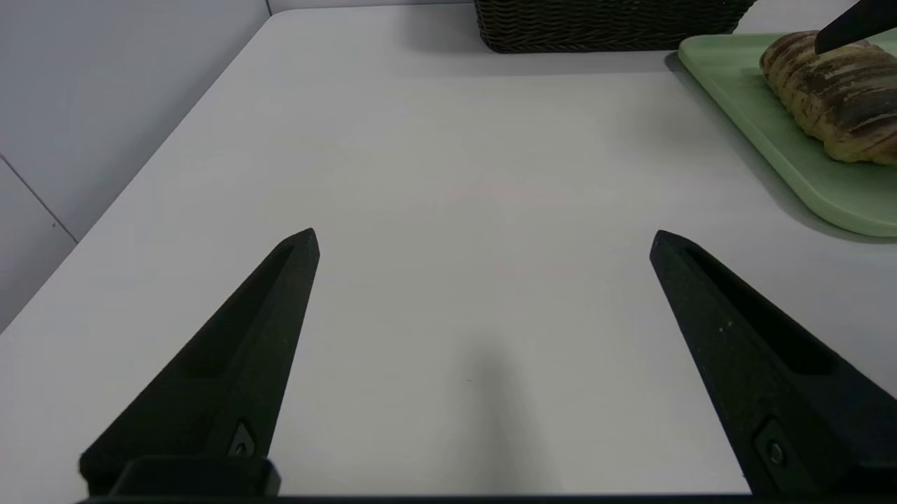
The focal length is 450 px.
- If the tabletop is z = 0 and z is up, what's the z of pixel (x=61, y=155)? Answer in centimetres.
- about 3.3 cm
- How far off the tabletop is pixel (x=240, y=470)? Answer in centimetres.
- about 11.3 cm
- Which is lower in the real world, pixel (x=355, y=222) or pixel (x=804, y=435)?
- pixel (x=355, y=222)
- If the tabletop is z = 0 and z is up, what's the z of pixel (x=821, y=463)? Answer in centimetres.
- about 10.3 cm
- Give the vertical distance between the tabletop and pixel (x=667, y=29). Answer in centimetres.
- about 1.8 cm
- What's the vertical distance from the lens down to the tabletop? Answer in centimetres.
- about 17.3 cm
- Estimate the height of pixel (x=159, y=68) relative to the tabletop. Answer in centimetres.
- about 3.3 cm
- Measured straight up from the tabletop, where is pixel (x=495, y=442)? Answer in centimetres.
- about 0.0 cm
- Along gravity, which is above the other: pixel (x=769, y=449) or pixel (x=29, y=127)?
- pixel (x=769, y=449)
